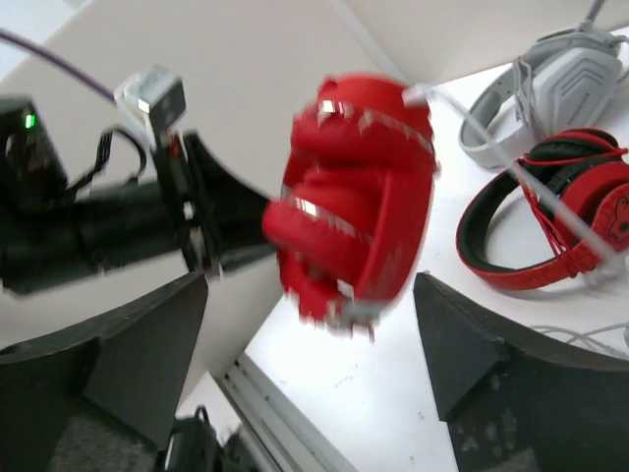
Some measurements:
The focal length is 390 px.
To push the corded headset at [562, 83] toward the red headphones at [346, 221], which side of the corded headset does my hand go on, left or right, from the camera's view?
right
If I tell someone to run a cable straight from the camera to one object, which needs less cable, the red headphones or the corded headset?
the red headphones
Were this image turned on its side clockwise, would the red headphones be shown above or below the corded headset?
above
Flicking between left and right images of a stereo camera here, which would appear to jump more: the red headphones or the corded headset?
the red headphones
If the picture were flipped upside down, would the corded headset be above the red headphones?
no
